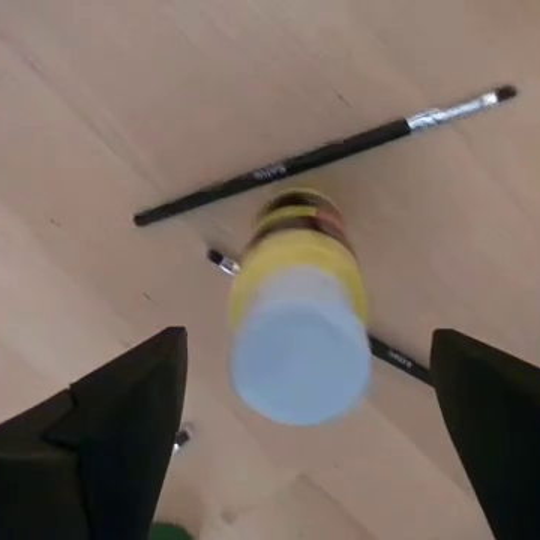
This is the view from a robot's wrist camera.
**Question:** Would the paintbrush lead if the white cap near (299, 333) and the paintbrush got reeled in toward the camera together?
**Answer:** no

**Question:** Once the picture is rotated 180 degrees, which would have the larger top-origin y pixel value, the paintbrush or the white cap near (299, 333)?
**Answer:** the paintbrush

